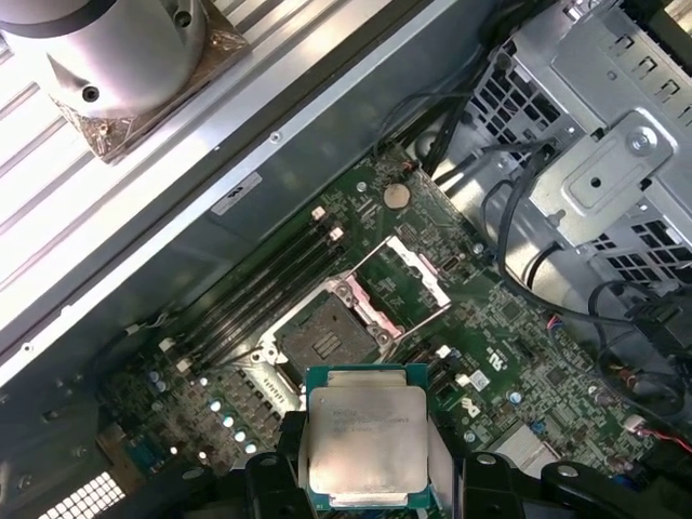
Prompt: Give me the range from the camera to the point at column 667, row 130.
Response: I'd estimate 24.8 cm.

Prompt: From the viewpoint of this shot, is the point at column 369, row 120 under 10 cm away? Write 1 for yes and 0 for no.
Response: 0

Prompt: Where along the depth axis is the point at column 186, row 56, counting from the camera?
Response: I'd say 33.9 cm.

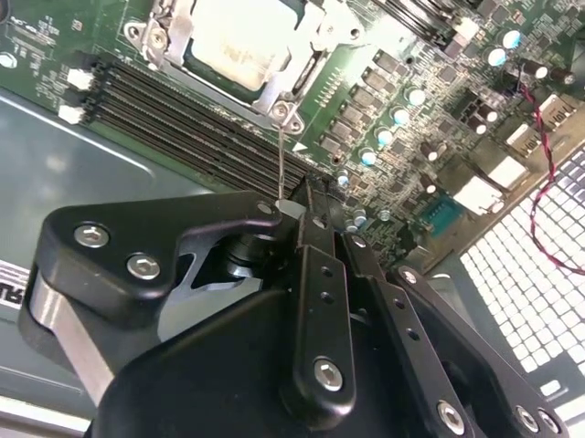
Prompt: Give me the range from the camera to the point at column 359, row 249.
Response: I'd estimate 12.1 cm.

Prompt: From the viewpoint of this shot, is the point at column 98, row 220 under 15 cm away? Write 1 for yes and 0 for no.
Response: 1

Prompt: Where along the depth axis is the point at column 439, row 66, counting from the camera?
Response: I'd say 18.6 cm.

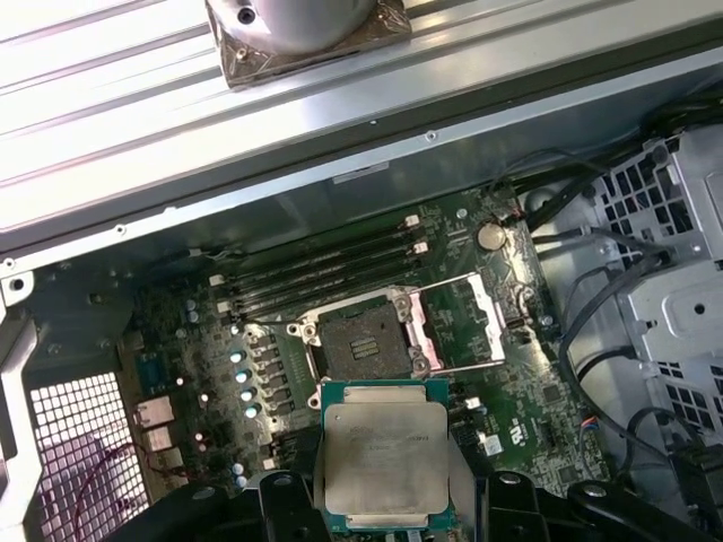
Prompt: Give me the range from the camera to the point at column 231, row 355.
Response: I'd estimate 32.5 cm.

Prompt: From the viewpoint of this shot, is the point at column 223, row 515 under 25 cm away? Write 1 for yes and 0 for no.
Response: 1

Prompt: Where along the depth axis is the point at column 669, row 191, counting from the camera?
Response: I'd say 26.9 cm.

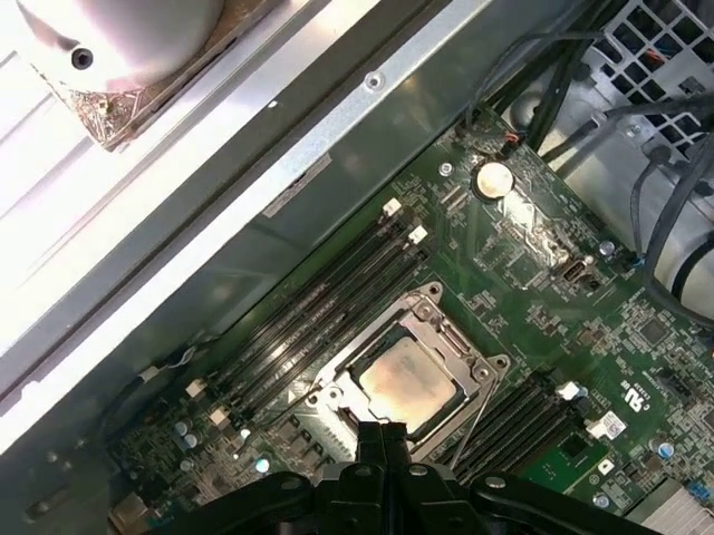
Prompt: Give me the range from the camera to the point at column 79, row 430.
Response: I'd estimate 19.7 cm.

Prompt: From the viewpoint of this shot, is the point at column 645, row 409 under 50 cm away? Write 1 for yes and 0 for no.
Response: 1

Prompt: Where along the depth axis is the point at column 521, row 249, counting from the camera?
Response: I'd say 25.1 cm.

